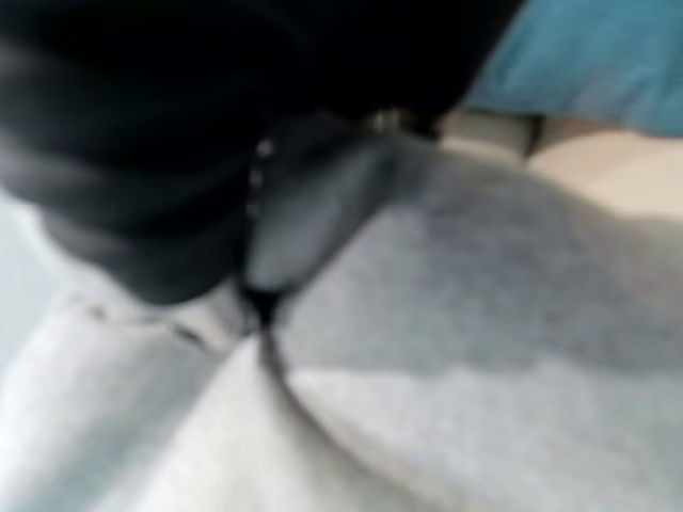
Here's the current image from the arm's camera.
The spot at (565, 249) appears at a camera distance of 63 millimetres.
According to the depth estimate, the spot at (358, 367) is 69 millimetres from the camera.
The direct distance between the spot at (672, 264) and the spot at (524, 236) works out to 28 millimetres.
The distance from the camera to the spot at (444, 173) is 68 millimetres.
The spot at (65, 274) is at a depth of 70 millimetres.
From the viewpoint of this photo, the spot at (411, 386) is 66 millimetres away.
